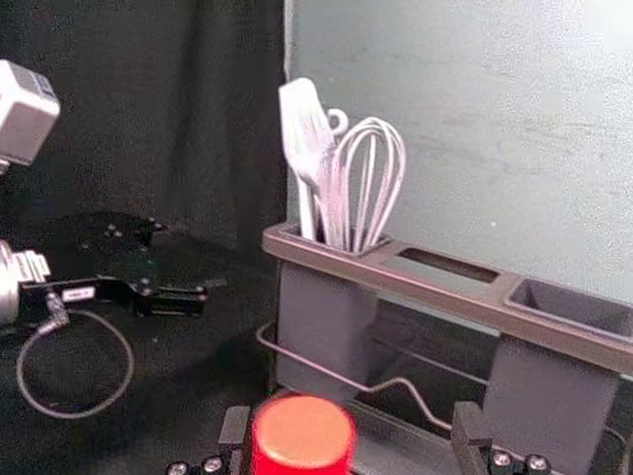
Tell me the distance between point (x=310, y=357) and point (x=568, y=140). [inches] Number only.
23.1
Can you tell if point (x=153, y=250) is closer to the camera than point (x=310, y=357)?
No
Report the depth difference of point (x=234, y=352) with respect to point (x=375, y=429). [inches] Number only.
3.8
Point (x=618, y=158) closer than 58 in to the lens?
Yes
